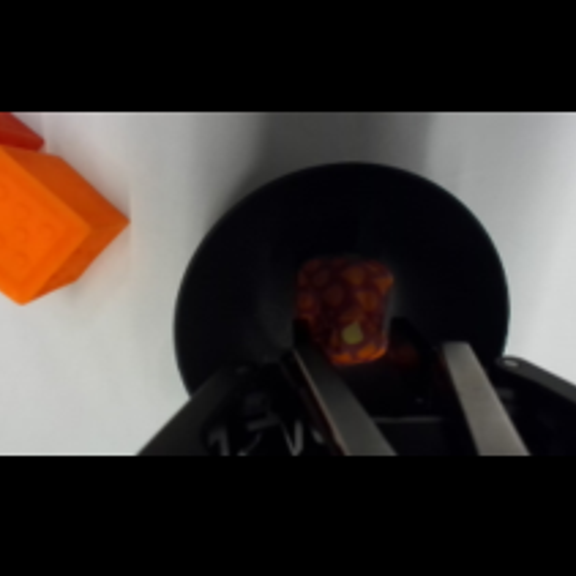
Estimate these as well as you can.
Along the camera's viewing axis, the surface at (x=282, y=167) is 20.6 cm out.
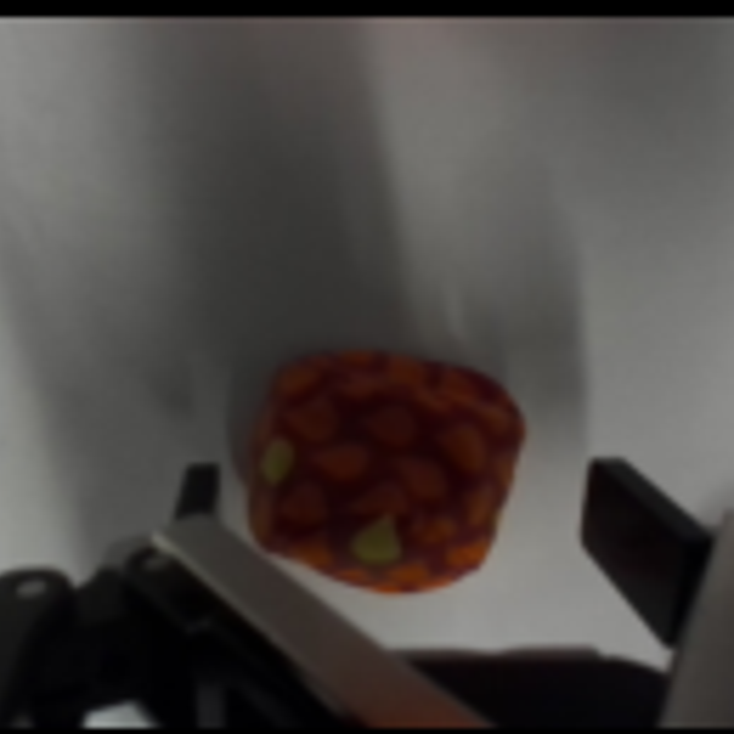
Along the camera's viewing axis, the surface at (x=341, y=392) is 16.2 cm out.
